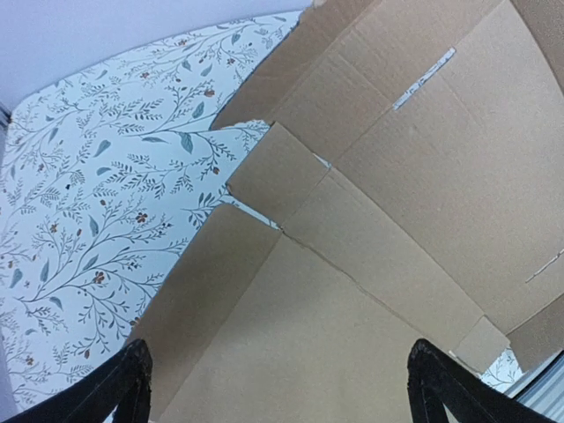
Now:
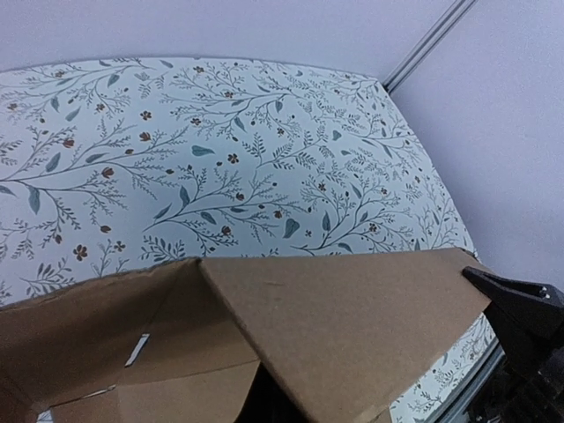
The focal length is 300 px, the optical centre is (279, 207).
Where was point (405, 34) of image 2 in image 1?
out of view
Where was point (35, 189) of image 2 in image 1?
[186, 133]
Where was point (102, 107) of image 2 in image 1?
[232, 60]
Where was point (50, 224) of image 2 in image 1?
[206, 159]
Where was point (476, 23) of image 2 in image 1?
out of view
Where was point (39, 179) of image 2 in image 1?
[188, 125]
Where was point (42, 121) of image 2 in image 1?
[178, 80]
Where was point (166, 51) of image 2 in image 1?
[275, 8]
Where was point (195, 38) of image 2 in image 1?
out of view
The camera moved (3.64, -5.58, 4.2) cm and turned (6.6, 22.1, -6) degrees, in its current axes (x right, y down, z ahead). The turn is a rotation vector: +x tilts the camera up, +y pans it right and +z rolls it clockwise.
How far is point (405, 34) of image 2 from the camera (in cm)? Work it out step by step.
Match in image 1: out of view, so can't triangulate
Depth: about 60.8 cm
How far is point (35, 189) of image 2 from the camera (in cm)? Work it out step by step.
Match in image 1: (186, 133)
Lens distortion: too large to triangulate
Depth: about 27.5 cm
